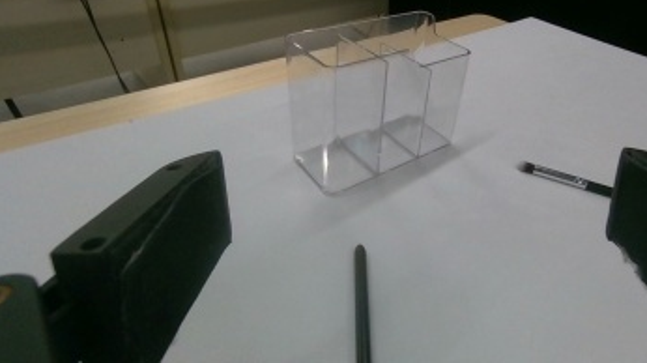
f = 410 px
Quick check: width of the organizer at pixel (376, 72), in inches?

The organizer at pixel (376, 72) is roughly 5.2 in across.

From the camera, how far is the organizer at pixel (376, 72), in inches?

The organizer at pixel (376, 72) lies at roughly 10.0 in from the camera.

